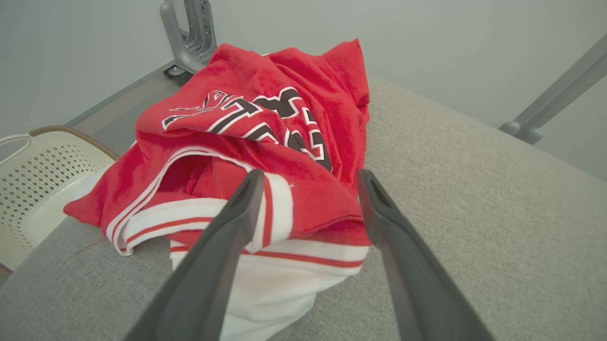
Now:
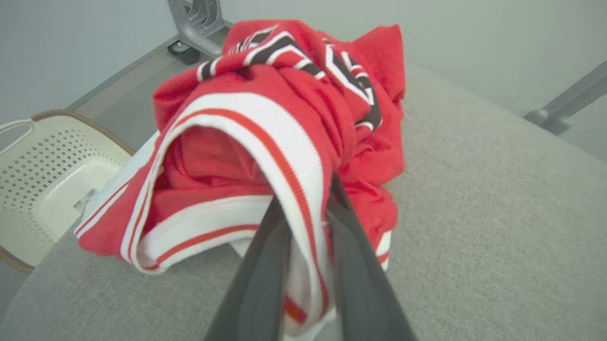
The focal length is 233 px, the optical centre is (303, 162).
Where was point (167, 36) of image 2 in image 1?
[164, 62]
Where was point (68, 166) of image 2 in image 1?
[60, 182]
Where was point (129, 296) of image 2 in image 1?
[114, 274]
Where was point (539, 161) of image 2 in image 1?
[499, 158]
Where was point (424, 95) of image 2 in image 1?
[392, 103]
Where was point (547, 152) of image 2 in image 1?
[508, 150]
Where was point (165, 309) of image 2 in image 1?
[147, 285]
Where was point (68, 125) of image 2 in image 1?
[65, 141]
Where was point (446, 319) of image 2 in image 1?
hidden
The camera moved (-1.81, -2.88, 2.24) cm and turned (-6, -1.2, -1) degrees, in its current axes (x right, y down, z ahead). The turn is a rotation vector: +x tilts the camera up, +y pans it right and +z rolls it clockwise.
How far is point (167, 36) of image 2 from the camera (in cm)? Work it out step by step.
In image 1: (164, 62)
Lens distortion: small
Without the rotation = (164, 62) rotated by (6, 1.2, 1) degrees = (165, 31)
Shift in y = 31 - 36 = -5 px, too small to triangulate
Depth ≈ 66.0 cm
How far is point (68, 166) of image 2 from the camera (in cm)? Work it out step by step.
In image 1: (60, 182)
Lens distortion: too large to triangulate
Depth ≈ 42.9 cm
